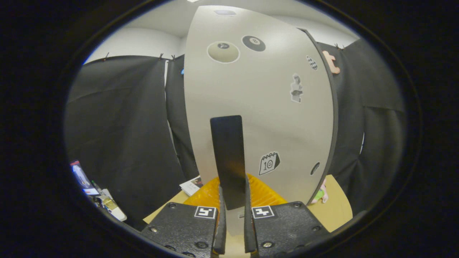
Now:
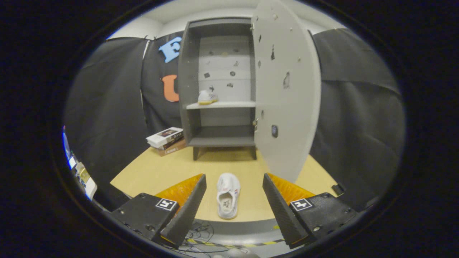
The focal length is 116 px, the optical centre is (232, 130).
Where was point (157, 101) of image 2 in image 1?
[185, 137]
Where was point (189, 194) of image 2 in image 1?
on the gripper
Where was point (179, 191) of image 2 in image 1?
on the gripper
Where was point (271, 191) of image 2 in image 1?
on the gripper
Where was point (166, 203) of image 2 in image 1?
on the gripper
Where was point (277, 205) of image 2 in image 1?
on the gripper
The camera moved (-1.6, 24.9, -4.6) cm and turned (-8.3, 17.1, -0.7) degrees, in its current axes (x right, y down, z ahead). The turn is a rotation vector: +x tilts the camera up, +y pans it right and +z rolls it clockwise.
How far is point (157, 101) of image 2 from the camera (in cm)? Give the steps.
In image 1: (185, 137)
Lens distortion: too large to triangulate
Depth: about 90.7 cm
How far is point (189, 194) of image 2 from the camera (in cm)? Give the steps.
In image 1: it moves with the camera, so can't triangulate
Depth: about 9.6 cm
